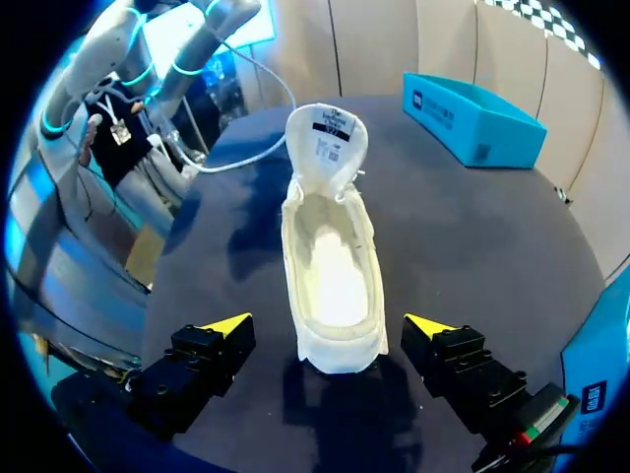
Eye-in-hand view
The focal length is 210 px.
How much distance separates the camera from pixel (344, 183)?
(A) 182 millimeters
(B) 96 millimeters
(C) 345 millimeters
(A)

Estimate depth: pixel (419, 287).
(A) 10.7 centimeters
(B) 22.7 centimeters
(B)

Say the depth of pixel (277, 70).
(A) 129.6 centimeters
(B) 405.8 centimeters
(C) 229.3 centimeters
(A)

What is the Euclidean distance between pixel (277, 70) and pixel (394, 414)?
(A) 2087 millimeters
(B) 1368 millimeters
(A)

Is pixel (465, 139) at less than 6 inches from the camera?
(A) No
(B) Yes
(A)

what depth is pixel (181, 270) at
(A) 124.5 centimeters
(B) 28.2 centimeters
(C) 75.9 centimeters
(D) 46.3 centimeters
(B)

